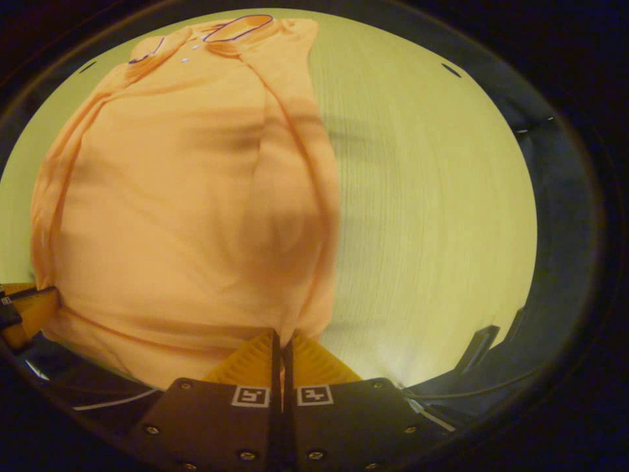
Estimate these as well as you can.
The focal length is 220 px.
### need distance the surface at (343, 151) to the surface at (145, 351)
0.223 meters.

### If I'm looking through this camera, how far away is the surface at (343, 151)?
0.135 meters.

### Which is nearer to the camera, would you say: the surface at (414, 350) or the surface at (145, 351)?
The surface at (145, 351).

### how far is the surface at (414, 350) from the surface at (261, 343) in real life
0.134 meters.

